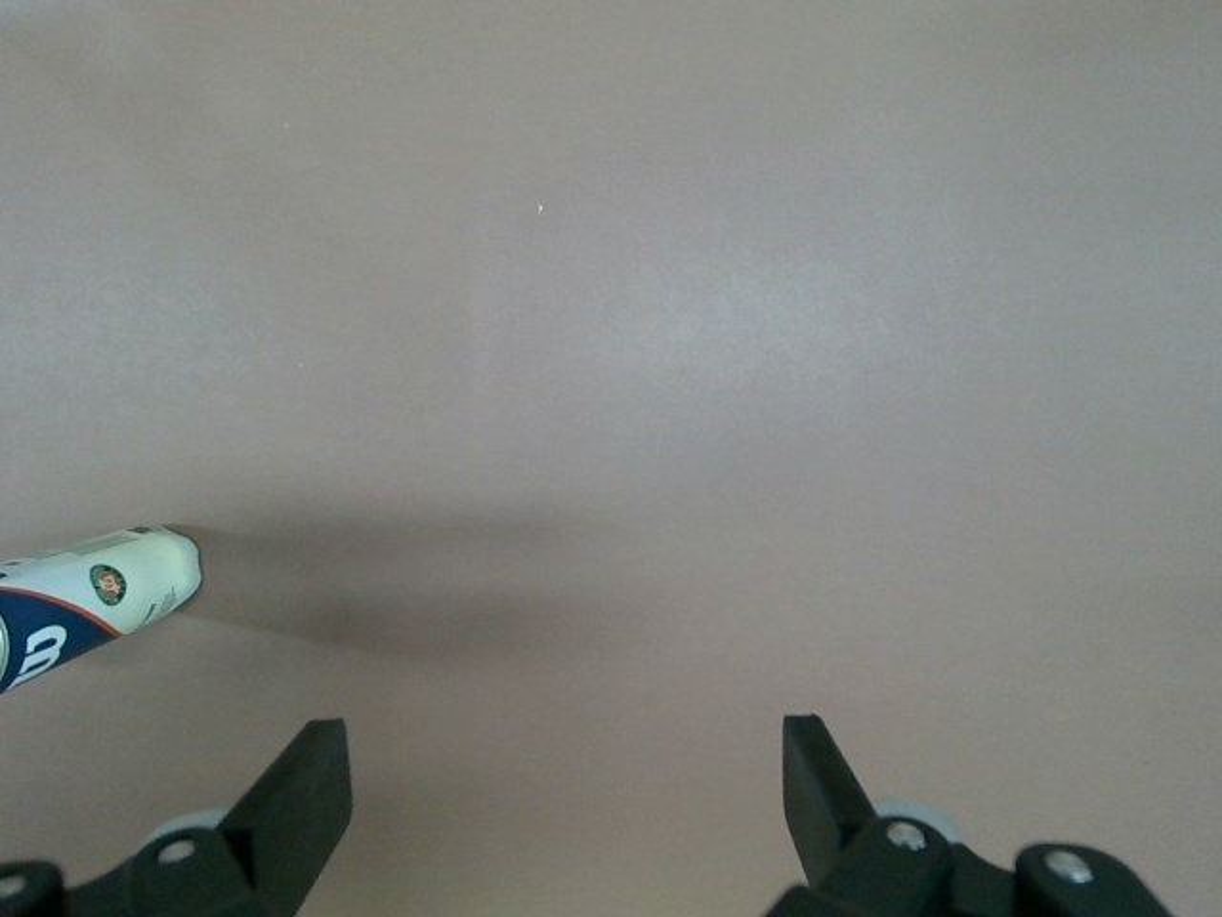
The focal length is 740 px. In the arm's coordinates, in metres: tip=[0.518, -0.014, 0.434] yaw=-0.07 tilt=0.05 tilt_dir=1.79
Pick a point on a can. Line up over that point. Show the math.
Can: pixel (69, 600)
Going straight down, the gripper lands at: (604, 501)
Error right in the picture ≈ -0.307 m
Error up in the picture ≈ -0.035 m
Picture right, in the arm's axes = (cos(yaw), sin(yaw)) = (cos(-0.07), sin(-0.07)) = (0.998, -0.070)
Picture up, in the arm's axes = (-sin(yaw), cos(yaw)) = (0.070, 0.998)
Move = error right × picture right + error up × picture up = -0.307 × (0.998, -0.070) + (-0.035) × (0.070, 0.998) = (-0.309, -0.013) m
Goal = tip + move = (0.518, -0.014) + (-0.309, -0.013) = (0.209, -0.027) m
Length of the move = √((-0.309)² + (-0.013)²) = 0.309 m
Lined up to begin with (within 0.02 m)? 0.309 ≥ 0.02, so no
